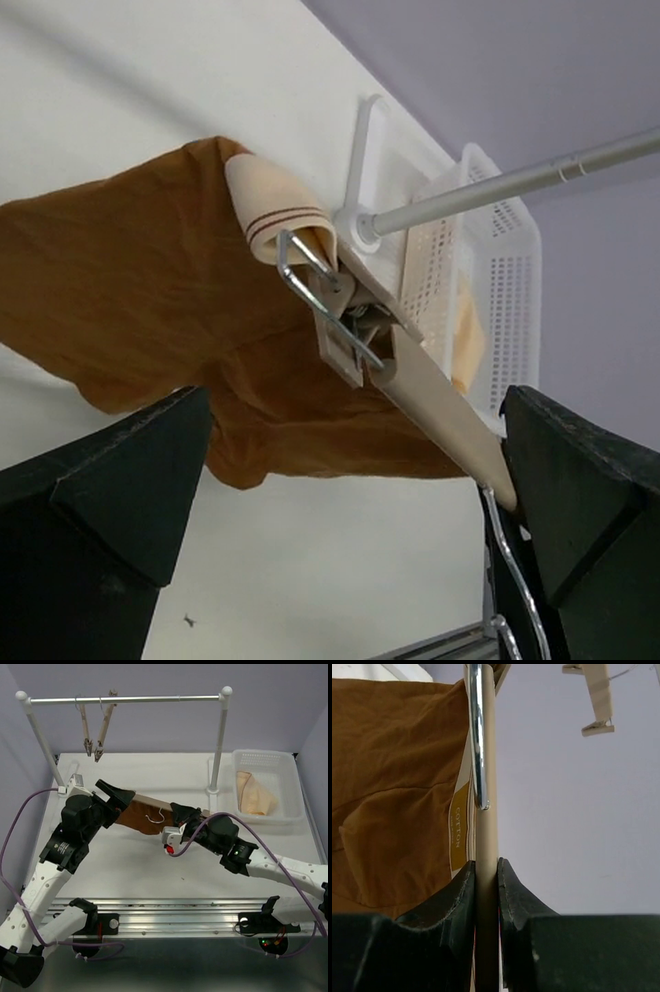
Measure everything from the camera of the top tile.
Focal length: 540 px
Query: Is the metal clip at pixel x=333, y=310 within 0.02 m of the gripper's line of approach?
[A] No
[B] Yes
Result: B
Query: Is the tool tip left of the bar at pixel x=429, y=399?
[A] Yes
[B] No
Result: A
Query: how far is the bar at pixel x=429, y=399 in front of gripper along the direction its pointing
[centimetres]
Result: 2.0 cm
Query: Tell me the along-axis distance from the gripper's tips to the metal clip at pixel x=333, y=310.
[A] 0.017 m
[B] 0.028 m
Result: B
